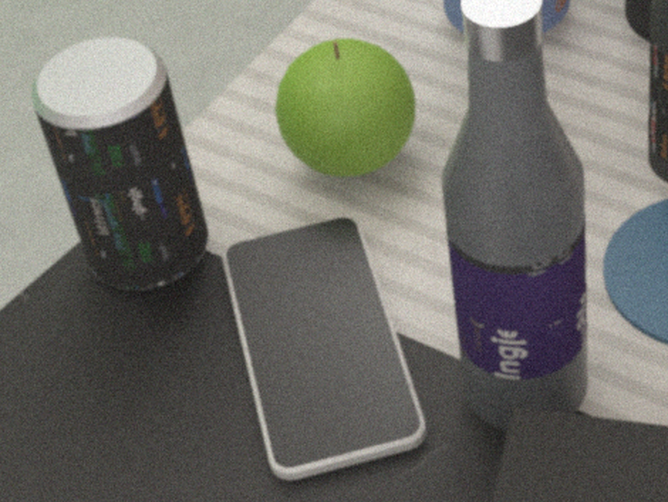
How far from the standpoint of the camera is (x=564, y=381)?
72.4cm

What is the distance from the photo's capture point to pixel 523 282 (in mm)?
667

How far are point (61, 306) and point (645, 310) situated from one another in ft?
0.988

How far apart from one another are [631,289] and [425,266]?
0.352 ft

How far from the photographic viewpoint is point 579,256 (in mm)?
677

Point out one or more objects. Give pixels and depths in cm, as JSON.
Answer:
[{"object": "phone", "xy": [321, 349], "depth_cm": 78.3}, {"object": "can", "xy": [122, 161], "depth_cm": 76.7}, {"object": "bottle", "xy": [515, 219], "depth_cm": 64.2}]

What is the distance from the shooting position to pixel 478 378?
2.393 feet

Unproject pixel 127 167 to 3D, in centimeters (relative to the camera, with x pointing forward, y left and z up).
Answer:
(77.0, 10.0, 4.0)

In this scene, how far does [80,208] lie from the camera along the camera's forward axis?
79.8 centimetres

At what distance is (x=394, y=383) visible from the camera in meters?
0.763

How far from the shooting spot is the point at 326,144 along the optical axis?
0.833m

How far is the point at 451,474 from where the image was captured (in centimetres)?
73.3

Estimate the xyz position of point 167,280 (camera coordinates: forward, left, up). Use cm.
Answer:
(83.1, 8.7, -1.5)
